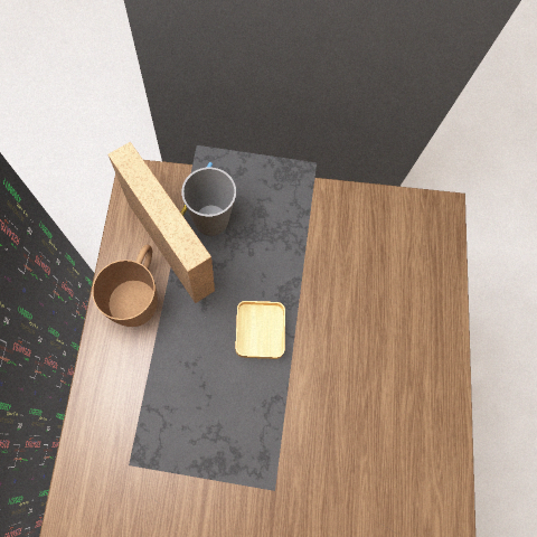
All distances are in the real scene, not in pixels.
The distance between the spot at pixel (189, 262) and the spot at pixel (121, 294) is 7.7 inches.
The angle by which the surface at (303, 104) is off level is 90°.
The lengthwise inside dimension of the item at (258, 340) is 3.2 inches.
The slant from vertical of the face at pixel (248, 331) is 90°.
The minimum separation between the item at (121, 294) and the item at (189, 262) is 0.5 inches.
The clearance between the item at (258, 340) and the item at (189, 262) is 1.8 inches.
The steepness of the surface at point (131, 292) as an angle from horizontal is 0°.
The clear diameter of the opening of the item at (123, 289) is 3.4 inches.
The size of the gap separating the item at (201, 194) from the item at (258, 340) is 4.8 inches.
